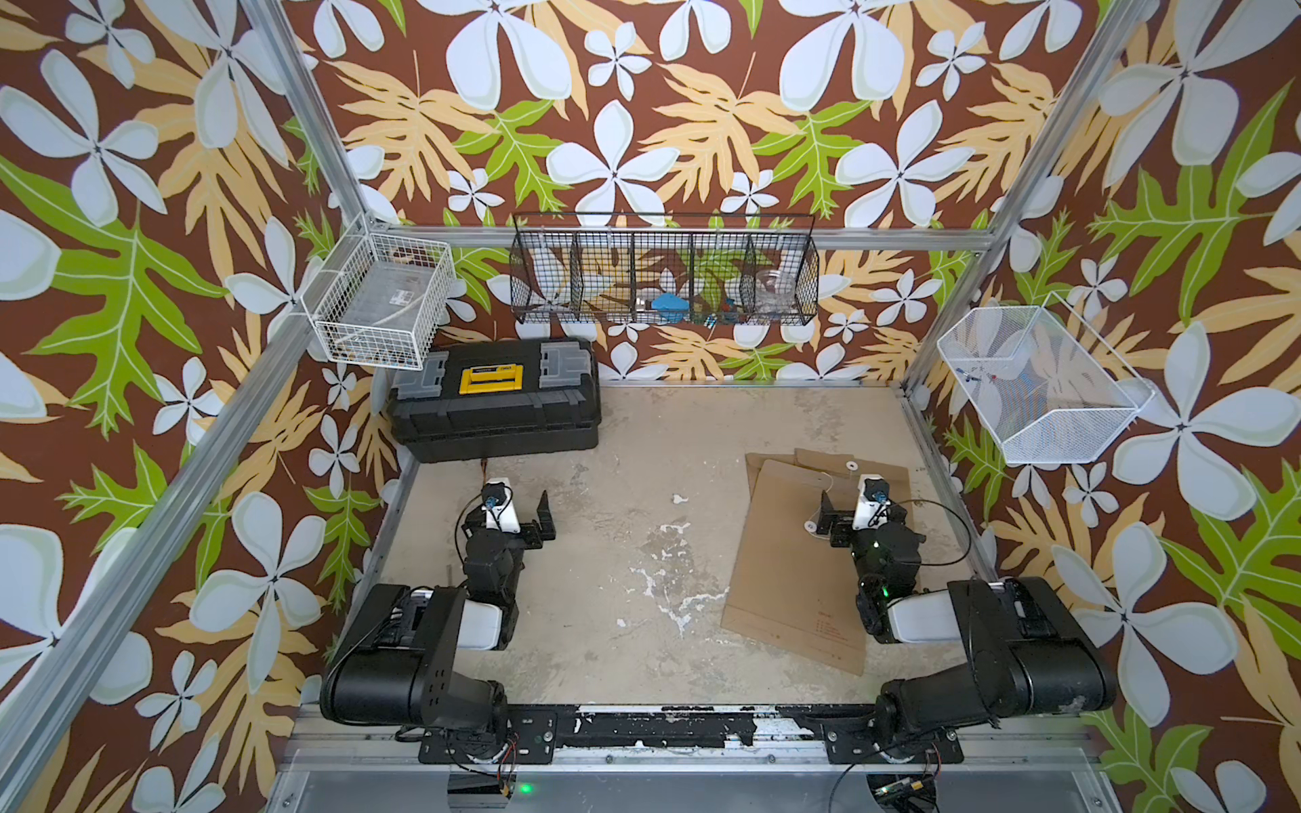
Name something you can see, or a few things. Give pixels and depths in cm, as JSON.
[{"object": "black toolbox yellow latch", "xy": [490, 398], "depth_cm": 97.7}, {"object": "white mesh basket", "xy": [1014, 362], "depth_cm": 90.5}]
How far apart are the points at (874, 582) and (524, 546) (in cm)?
54.6
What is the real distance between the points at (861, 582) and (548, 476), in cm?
63.1
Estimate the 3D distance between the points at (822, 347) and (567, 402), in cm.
63.4
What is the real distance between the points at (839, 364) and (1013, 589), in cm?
77.9
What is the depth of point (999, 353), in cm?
96.0
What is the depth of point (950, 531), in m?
0.987
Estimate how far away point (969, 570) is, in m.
0.942
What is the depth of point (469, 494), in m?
1.031
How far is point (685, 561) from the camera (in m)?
0.940
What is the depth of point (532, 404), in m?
0.964
